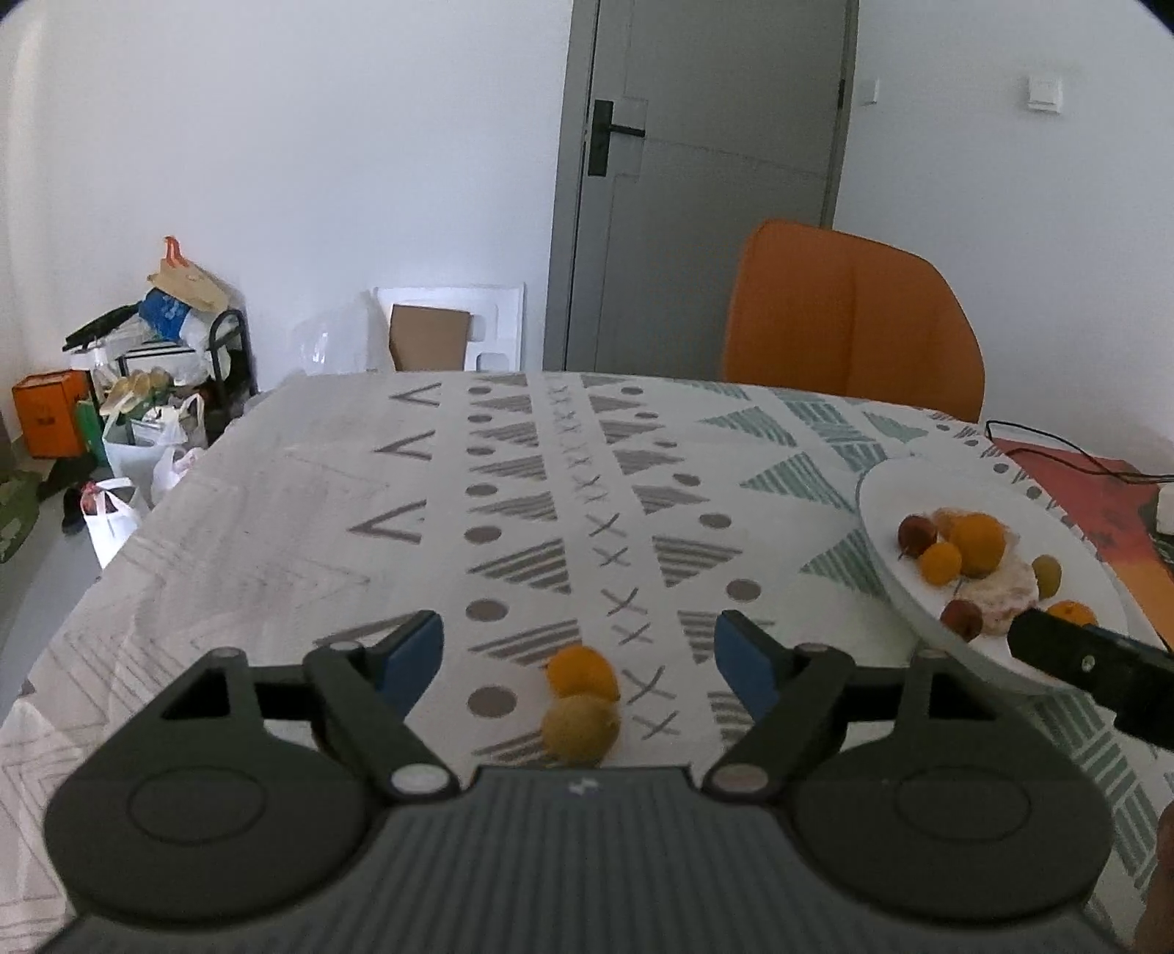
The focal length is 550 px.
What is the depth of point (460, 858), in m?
0.046
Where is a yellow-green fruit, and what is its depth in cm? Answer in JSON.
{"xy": [580, 727], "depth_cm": 17.6}
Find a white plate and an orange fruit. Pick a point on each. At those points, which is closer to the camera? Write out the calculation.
White plate: at (881, 500), depth ≈ 29.6 cm
Orange fruit: at (584, 672), depth ≈ 19.7 cm
Comparison: 19.7 < 29.6
Answer: orange fruit
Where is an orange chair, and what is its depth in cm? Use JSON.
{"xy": [852, 323], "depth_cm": 73.7}
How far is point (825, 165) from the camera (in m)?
1.400
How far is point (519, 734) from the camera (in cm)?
19.0
